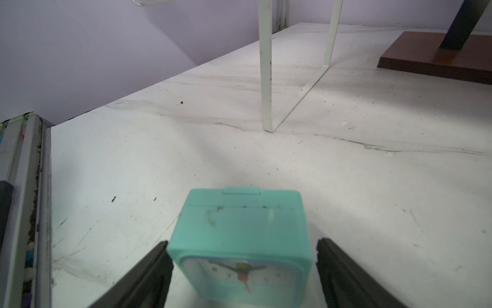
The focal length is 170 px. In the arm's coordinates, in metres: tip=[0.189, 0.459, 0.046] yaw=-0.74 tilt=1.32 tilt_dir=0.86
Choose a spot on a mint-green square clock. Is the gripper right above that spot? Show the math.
Mint-green square clock: pixel (239, 226)
Spot straight below the gripper: (244, 248)
Error right in the picture ≈ 0.001 m
Error up in the picture ≈ -0.003 m
Picture right, in the arm's axes = (cos(yaw), sin(yaw)) = (cos(-0.74), sin(-0.74)) = (0.738, -0.674)
Picture up, in the arm's axes = (-sin(yaw), cos(yaw)) = (0.674, 0.738)
Move = error right × picture right + error up × picture up = 0.001 × (0.738, -0.674) + (-0.003) × (0.674, 0.738) = (-0.001, -0.003) m
Target = tip + move = (0.189, 0.459) + (-0.001, -0.003) = (0.188, 0.456) m
Distance to move = √((-0.001)² + (-0.003)²) = 0.003 m
Lined up (within 0.02 m)? 0.003 < 0.02, so yes
